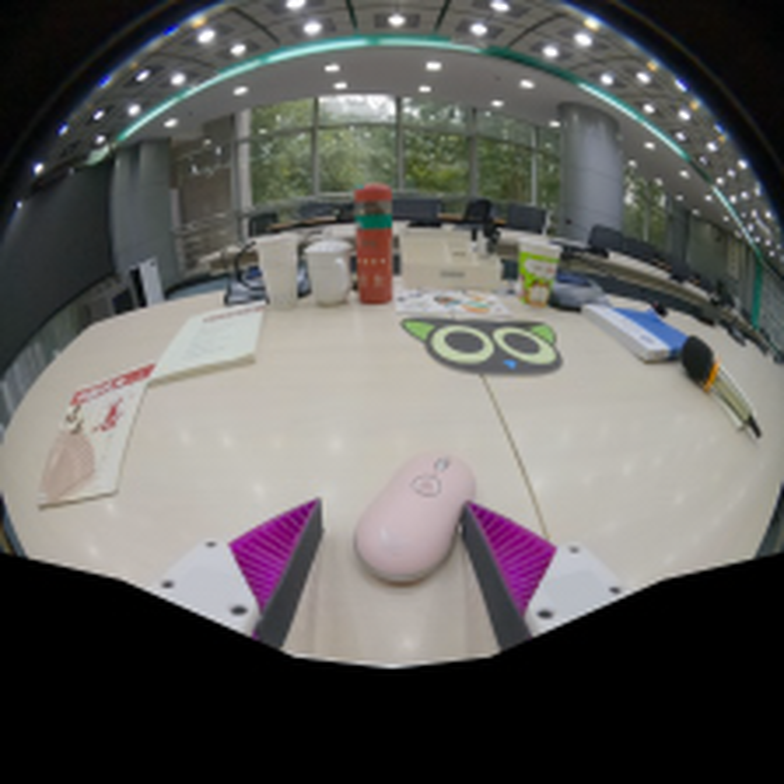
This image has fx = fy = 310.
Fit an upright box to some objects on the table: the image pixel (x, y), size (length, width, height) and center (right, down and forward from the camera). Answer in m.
- pink computer mouse: [407, 530]; [0.091, 0.050, 0.039]; [0.017, 0.079, 0.180] m

